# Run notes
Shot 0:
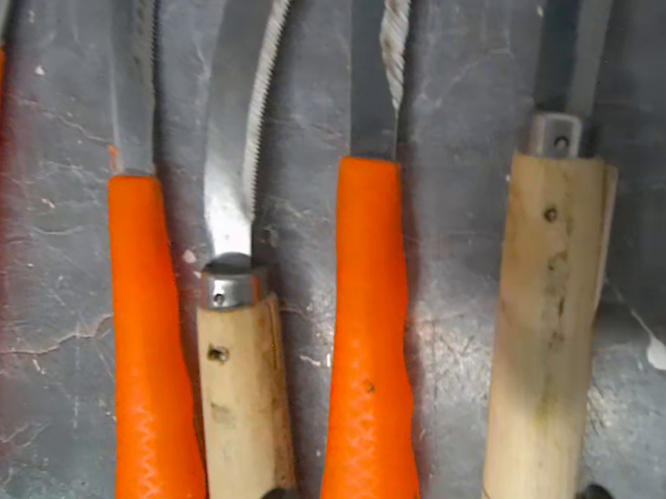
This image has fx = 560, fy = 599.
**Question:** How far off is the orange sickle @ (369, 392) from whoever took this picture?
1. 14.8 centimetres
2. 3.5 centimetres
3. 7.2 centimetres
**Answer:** 1.

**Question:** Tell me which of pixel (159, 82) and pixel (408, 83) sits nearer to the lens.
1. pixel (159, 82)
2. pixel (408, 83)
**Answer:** 2.

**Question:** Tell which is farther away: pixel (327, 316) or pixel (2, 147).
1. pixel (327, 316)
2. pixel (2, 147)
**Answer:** 2.

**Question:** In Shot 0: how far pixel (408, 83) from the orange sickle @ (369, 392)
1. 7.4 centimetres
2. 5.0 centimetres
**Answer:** 1.

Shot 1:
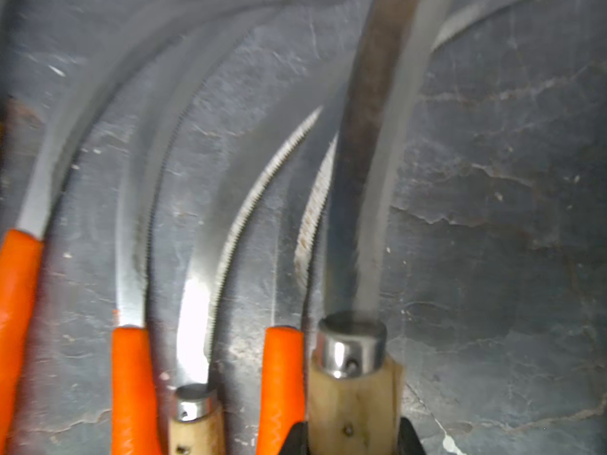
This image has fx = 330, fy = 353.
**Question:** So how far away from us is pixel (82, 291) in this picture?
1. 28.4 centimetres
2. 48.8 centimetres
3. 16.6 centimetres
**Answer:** 3.

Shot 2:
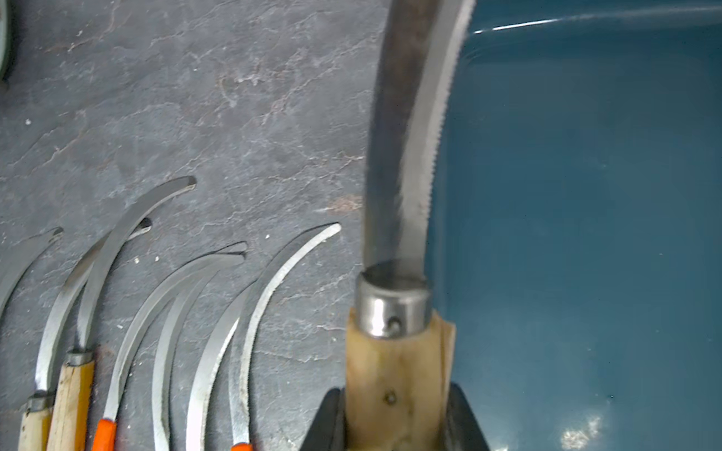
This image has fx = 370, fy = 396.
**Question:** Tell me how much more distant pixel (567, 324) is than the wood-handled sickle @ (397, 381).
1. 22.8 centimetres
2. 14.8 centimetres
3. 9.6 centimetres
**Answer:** 2.

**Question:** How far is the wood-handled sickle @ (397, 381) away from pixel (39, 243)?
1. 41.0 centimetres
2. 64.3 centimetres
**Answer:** 1.

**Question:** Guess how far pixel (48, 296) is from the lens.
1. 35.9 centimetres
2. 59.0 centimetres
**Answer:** 1.

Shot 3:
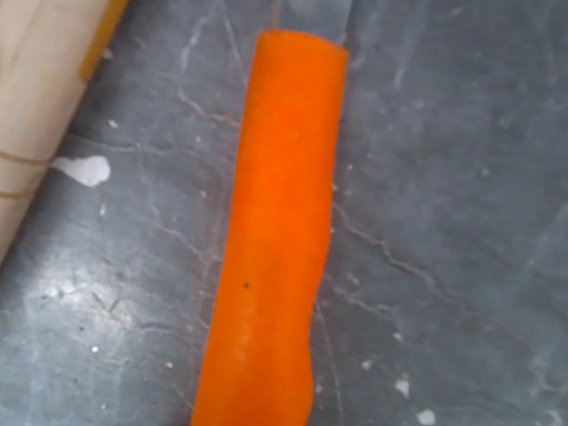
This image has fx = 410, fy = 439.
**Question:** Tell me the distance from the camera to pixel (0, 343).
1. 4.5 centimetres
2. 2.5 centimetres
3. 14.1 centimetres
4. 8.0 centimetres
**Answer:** 4.

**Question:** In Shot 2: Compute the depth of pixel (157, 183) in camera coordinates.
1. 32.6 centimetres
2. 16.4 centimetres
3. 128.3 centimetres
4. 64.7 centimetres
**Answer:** 1.

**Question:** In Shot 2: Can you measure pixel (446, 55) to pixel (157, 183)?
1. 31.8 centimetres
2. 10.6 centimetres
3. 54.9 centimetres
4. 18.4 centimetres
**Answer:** 1.

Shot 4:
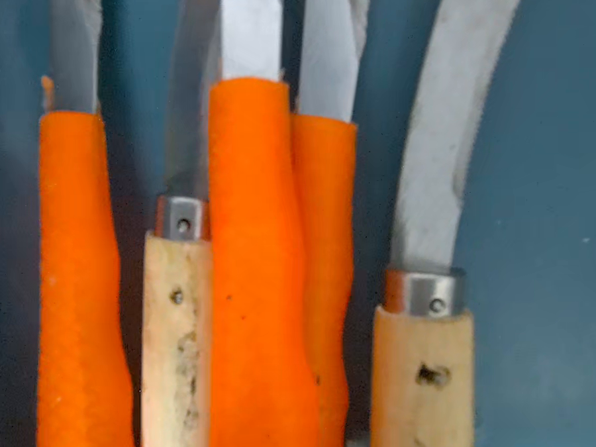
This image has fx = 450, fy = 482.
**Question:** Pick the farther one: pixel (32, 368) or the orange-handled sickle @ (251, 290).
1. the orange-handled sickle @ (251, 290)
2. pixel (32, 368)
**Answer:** 2.

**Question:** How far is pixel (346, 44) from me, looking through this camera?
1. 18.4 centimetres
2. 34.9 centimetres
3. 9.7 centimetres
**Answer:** 3.

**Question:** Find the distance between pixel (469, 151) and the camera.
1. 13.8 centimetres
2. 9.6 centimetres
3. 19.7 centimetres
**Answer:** 2.

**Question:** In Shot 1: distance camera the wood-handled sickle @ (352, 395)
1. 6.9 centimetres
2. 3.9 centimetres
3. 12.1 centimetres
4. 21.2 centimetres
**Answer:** 1.

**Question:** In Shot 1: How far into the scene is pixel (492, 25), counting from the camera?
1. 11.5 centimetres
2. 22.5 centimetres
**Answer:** 1.

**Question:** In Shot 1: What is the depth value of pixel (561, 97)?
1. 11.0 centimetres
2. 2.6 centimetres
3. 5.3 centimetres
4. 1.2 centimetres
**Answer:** 1.

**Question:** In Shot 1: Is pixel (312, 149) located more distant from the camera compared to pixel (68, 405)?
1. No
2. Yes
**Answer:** 1.

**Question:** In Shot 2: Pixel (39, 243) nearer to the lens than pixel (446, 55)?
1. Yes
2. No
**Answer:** 2.

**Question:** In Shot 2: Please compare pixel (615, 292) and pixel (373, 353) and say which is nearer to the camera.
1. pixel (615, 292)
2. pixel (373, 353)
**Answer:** 2.

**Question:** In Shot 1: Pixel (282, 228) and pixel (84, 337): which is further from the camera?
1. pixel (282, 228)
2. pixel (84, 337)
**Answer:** 2.

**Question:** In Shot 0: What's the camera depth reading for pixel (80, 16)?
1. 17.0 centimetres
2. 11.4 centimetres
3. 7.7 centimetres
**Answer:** 1.

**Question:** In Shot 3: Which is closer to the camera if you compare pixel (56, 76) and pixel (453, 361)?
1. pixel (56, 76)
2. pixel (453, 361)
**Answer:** 1.

